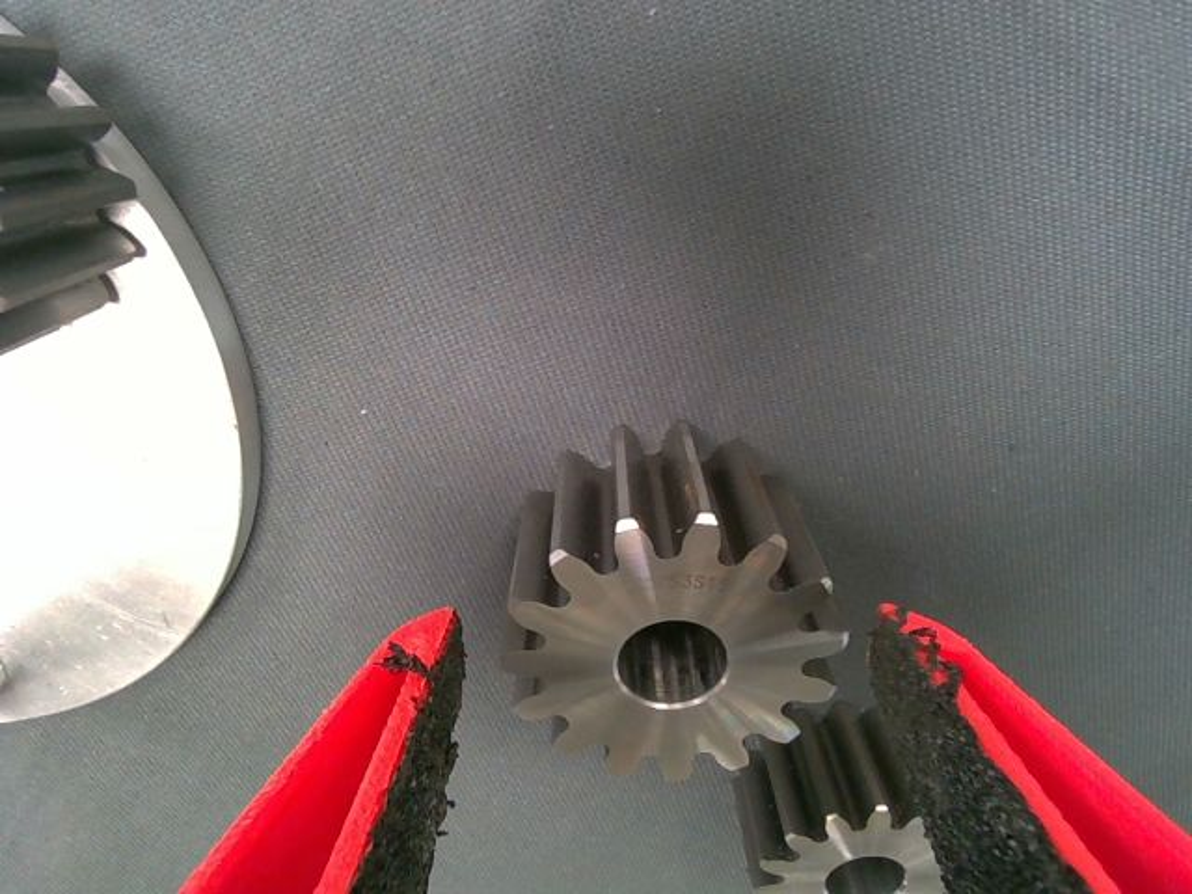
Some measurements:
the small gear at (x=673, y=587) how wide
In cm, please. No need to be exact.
4 cm

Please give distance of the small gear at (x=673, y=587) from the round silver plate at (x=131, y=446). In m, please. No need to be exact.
0.08 m

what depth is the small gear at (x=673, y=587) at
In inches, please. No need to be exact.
4 in

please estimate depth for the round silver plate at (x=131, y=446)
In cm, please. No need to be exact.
11 cm

